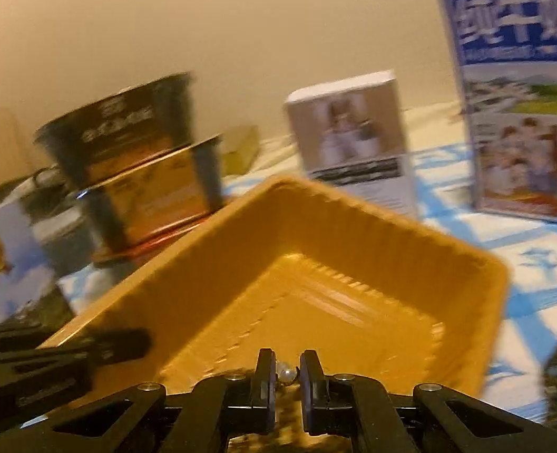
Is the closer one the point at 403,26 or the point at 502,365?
the point at 502,365

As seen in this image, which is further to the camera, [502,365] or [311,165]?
[311,165]

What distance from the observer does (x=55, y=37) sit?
1163 mm

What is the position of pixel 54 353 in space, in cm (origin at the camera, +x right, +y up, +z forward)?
(-11.2, -6.0, 16.6)

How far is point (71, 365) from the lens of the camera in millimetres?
160

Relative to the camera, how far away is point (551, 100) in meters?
0.329

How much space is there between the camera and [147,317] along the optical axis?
0.245 meters

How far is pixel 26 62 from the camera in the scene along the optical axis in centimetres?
119.2

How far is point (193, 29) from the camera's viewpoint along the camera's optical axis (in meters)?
1.158

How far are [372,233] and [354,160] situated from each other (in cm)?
17.3

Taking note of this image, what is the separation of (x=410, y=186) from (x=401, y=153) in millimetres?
43

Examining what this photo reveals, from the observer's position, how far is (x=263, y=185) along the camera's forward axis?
0.342 metres

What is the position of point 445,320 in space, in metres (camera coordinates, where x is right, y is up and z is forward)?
(0.135, -0.074, 0.293)

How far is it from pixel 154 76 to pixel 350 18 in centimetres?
66.4

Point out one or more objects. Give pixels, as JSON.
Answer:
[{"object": "small pearl", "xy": [286, 371]}]

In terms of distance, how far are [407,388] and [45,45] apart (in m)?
1.551

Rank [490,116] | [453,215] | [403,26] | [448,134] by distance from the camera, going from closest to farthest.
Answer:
[490,116]
[453,215]
[448,134]
[403,26]

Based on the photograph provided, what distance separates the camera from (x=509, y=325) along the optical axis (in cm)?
26.8
